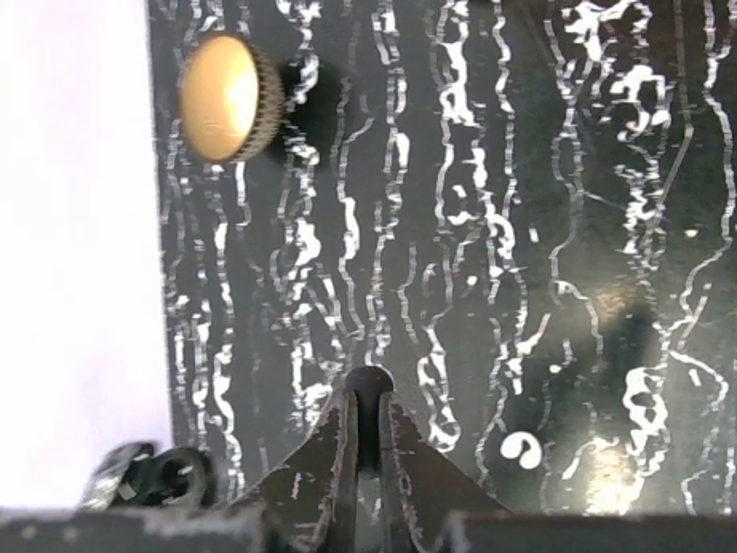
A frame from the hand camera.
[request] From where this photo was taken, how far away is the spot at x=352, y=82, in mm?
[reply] Close to 541 millimetres.
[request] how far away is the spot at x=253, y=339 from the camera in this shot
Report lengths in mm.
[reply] Roughly 638 millimetres from the viewpoint.
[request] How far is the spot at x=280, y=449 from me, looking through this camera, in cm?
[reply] The camera is 62 centimetres from the spot at x=280, y=449.
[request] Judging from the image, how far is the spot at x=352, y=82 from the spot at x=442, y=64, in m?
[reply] It comes to 0.09 metres.
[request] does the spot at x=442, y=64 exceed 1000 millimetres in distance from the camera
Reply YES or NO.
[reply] NO
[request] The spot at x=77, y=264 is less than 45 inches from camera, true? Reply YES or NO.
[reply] YES
